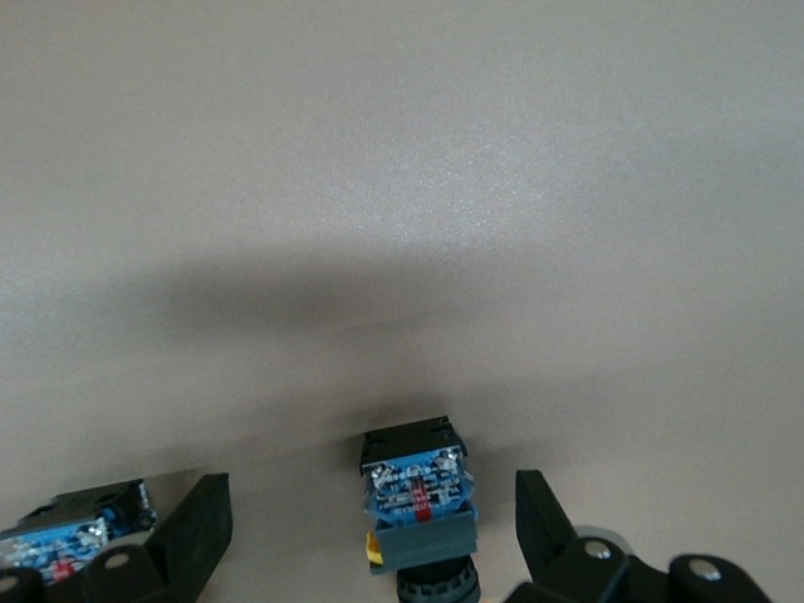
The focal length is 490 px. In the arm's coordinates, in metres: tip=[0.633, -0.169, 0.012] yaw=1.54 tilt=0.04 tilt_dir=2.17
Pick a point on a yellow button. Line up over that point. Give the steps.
Yellow button: at (418, 496)
Spot straight below the gripper: (372, 480)
Error right in the image ≈ 0.015 m
Error up in the image ≈ -0.005 m
Image right, in the arm's axes = (cos(yaw), sin(yaw)) = (cos(1.54), sin(1.54)) = (0.031, 1.000)
Image up, in the arm's axes = (-sin(yaw), cos(yaw)) = (-1.000, 0.031)
Move = error right × image right + error up × image up = 0.015 × (0.031, 1.000) + (-0.005) × (-1.000, 0.031) = (0.005, 0.015) m
Goal = tip + move = (0.633, -0.169) + (0.005, 0.015) = (0.638, -0.154) m
Length of the move = √(0.005² + 0.015²) = 0.016 m
Already lined up (within 0.02 m)? 0.016 < 0.02, so yes
